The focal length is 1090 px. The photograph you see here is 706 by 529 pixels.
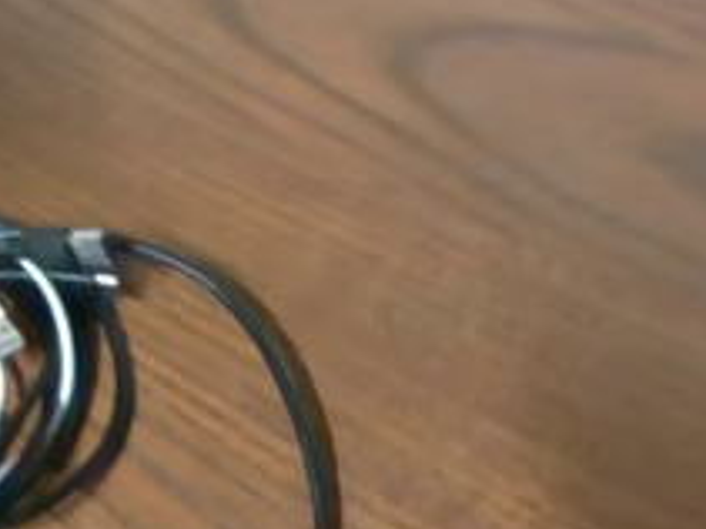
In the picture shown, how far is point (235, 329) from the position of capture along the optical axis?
13.91 inches

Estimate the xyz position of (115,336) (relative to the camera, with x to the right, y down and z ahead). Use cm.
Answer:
(-7.9, 2.4, 35.2)

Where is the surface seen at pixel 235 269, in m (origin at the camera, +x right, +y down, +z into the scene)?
(-0.040, 0.002, 0.366)

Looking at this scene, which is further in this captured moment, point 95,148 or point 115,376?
point 95,148

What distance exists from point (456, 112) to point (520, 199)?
43 millimetres

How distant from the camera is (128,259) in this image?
369 mm

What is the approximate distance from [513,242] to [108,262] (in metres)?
0.132

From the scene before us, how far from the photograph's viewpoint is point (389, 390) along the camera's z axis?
0.340 meters

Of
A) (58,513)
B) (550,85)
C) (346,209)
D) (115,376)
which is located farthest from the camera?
(550,85)

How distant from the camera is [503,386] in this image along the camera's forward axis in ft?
1.117

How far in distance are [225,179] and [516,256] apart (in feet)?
0.337

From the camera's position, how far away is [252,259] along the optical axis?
368 mm

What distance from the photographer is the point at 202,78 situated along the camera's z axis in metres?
0.412

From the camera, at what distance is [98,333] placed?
352 mm

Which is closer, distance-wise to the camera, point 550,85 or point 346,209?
point 346,209

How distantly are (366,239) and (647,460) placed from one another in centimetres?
11.2

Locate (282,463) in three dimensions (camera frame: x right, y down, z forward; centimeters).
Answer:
(-2.2, 6.0, 32.7)

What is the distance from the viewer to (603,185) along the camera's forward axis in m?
0.381

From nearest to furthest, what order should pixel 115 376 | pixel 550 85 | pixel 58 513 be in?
1. pixel 58 513
2. pixel 115 376
3. pixel 550 85

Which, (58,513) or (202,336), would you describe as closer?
(58,513)

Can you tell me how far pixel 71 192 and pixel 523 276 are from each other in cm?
15.9

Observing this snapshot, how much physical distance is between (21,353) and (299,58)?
0.154 meters

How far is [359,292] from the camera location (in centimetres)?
35.9
